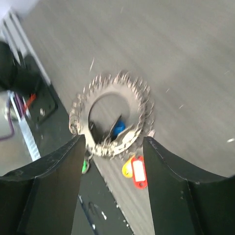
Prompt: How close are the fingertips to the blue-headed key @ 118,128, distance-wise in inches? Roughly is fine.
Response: 7 in.

